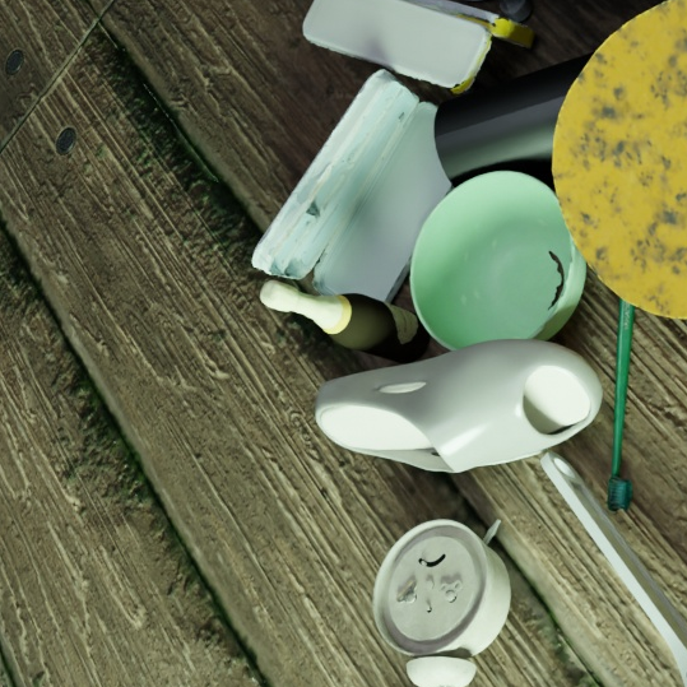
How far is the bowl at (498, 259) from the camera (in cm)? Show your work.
Edges: (498, 170), (498, 340)
Actual span across the line of sight ≈ 13.7 cm
Span in pixels = 340 - 170 = 170 px
Focal length ≈ 1170 px
Depth = focal length × actual span / span in pixels = 1170 × 13.7 / 170 = 94.3 cm
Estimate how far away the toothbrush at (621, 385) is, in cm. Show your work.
Edges: (623, 300), (619, 510)
Actual span across the line of sight ≈ 16.2 cm
Span in pixels = √((623 - 619)² + (510 - 300)²) = 210 px
Depth = focal length × actual span / span in pixels = 1170 × 16.2 / 210 = 90.3 cm
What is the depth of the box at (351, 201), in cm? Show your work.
Edges: (433, 105), (312, 292)
Actual span across the line of sight ≈ 19.7 cm
Span in pixels = √((433 - 312)² + (292 - 105)²) = 223 px
Depth = focal length × actual span / span in pixels = 1170 × 19.7 / 223 = 103.4 cm
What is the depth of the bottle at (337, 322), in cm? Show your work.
Edges: (259, 290), (428, 346)
Actual span across the line of sight ≈ 14.4 cm
Span in pixels = √((428 - 259)² + (346 - 290)²) = 178 px
Depth = focal length × actual span / span in pixels = 1170 × 14.4 / 178 = 94.7 cm
